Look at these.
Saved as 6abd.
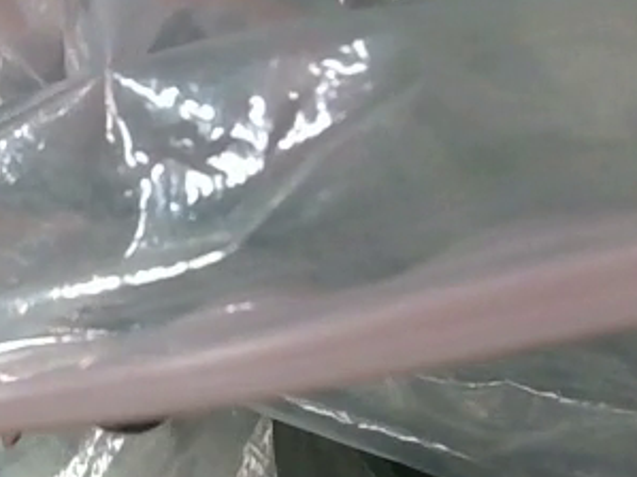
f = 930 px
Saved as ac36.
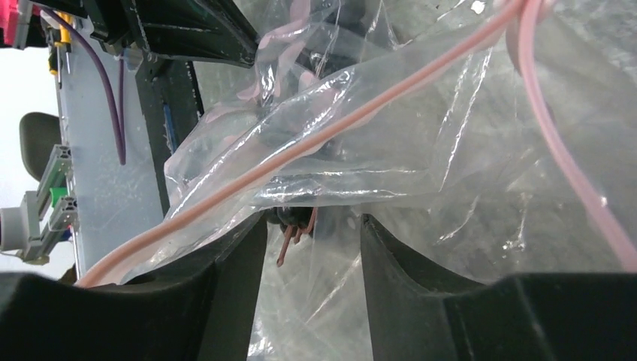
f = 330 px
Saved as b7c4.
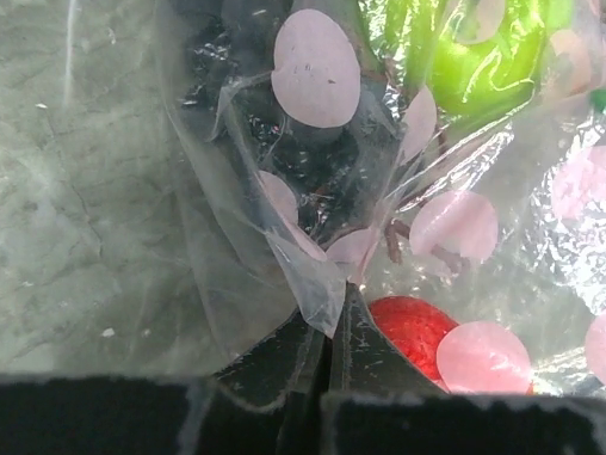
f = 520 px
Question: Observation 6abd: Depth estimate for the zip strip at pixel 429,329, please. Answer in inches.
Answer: ~4.0 in

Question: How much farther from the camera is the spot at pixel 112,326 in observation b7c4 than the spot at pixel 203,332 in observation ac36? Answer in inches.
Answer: 3.5 in

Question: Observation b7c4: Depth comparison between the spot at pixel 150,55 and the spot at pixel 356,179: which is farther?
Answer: the spot at pixel 150,55

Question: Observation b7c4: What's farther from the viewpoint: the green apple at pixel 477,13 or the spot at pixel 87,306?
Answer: the spot at pixel 87,306

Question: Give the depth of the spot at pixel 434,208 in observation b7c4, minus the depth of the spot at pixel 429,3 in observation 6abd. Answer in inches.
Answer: 1.2 in

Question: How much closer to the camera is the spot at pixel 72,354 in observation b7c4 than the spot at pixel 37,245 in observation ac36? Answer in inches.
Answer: 25.7 in

